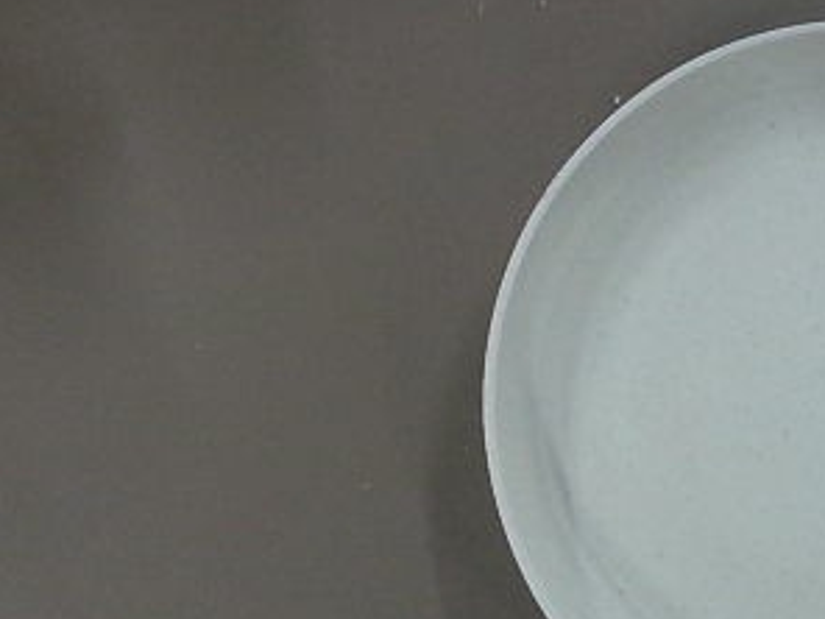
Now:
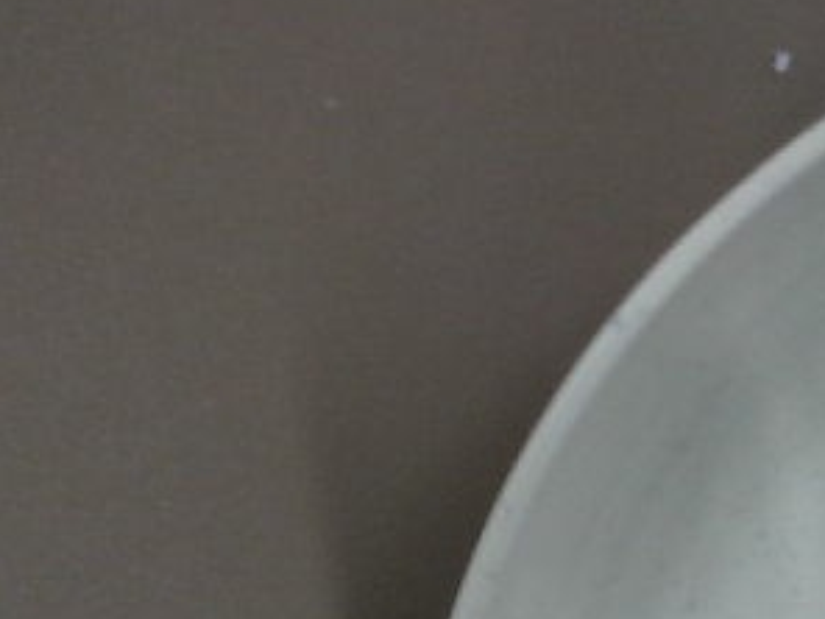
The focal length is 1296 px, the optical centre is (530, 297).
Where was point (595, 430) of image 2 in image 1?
[543, 247]
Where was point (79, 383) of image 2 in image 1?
[326, 273]
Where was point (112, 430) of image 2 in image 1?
[343, 291]
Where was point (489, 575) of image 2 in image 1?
[507, 305]
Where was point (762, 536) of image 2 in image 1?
[627, 301]
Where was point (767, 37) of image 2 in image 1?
[606, 93]
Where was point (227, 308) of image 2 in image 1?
[386, 234]
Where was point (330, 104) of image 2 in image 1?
[422, 143]
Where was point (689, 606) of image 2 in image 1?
[599, 334]
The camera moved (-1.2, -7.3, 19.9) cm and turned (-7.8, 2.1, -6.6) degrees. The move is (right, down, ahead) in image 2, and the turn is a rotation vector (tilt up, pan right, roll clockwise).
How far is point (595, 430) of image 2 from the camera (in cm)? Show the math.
In image 1: (543, 247)
Lens distortion: small
With the camera's turn undone = (543, 247) rotated by (7.8, -2.1, 6.6) degrees = (511, 68)
Parallax in y = 68 − 430 = -362 px
Pixels from centre = 68 − 297 = -229 px
Depth = (focal length × move down − pixels from centre × move ahead) / parallax = (1296 × (-7.3) − (-229) × 19.9) / (-362) = (-9460.8 − (-4557.1)) / (-362) = -4903.7 / (-362) = 13.5 cm
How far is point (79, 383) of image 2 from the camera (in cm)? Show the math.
In image 1: (326, 273)
Lens distortion: small
With the camera's turn undone = (326, 273) rotated by (7.8, -2.1, 6.6) degrees = (289, 68)
Parallax in y = 68 − 383 = -315 px
Pixels from centre = 68 − 297 = -229 px
Depth = (focal length × move down − pixels from centre × move ahead) / parallax = (1296 × (-7.3) − (-229) × 19.9) / (-315) = (-9460.8 − (-4557.1)) / (-315) = -4903.7 / (-315) = 15.6 cm
